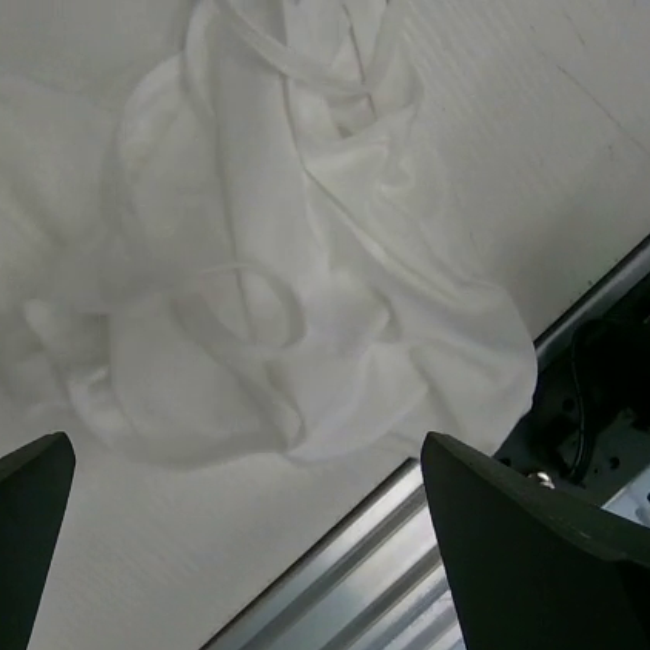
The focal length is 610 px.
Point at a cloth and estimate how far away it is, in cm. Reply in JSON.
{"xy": [259, 296], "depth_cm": 21.4}
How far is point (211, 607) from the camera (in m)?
0.283
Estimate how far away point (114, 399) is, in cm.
22.5
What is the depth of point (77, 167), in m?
0.237
